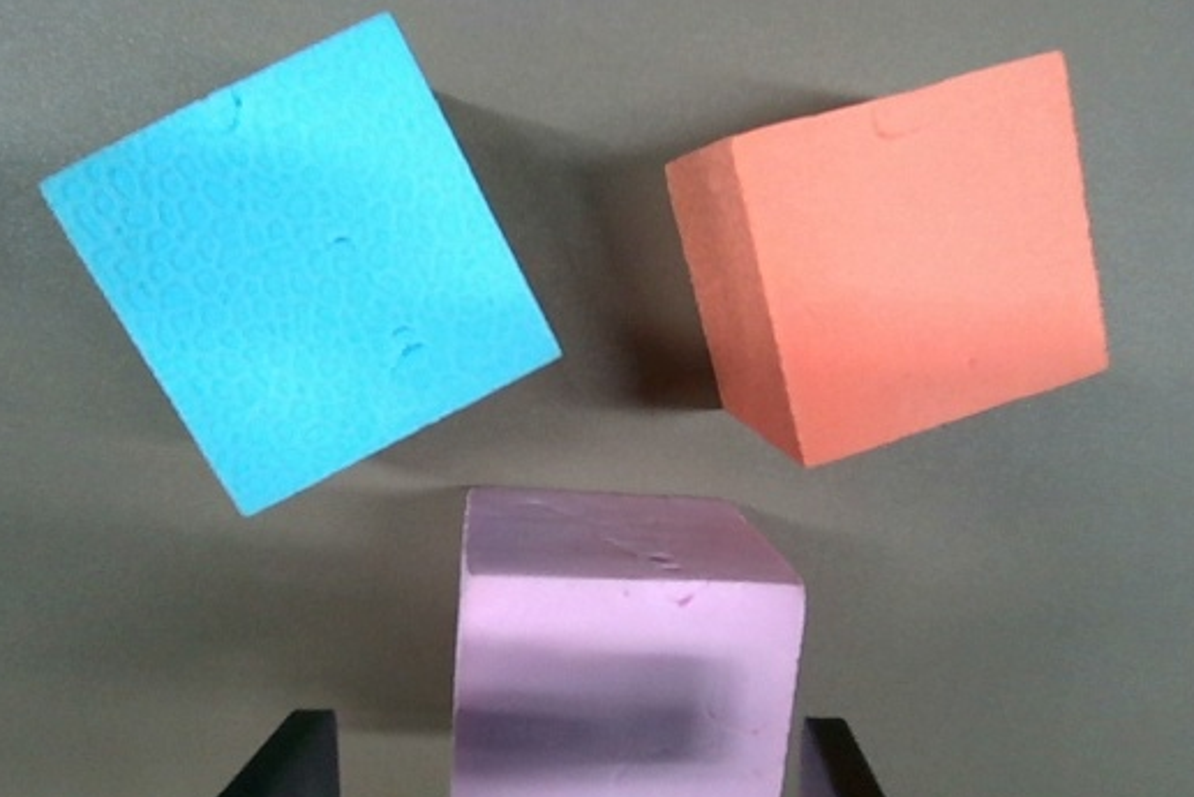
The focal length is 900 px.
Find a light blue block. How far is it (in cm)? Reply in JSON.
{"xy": [292, 243], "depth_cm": 14.0}
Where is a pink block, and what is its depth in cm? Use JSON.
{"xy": [631, 624], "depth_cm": 15.8}
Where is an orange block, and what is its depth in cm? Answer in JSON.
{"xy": [887, 250], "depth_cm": 15.6}
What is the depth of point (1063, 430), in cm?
23.6
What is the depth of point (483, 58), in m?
0.20
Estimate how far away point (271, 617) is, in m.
0.21
